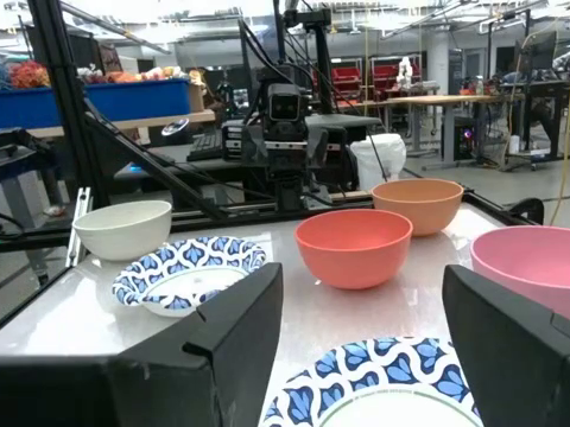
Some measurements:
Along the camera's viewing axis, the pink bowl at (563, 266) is 44.6 centimeters out.
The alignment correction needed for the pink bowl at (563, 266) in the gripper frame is 26.5 centimeters right and 15.3 centimeters down.
